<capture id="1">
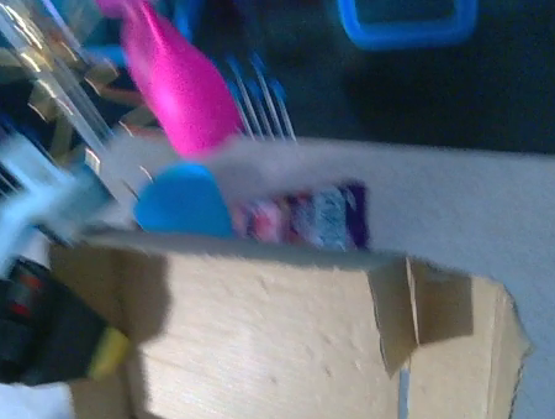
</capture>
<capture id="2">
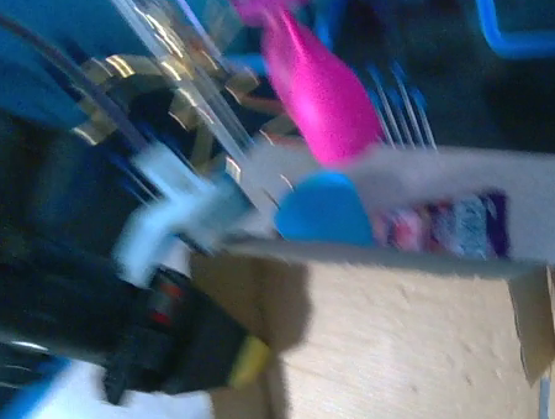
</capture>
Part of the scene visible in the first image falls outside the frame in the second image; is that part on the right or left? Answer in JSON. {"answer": "right"}
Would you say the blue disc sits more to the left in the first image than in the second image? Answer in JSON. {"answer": "yes"}
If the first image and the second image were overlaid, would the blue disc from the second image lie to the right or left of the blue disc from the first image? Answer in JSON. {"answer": "right"}
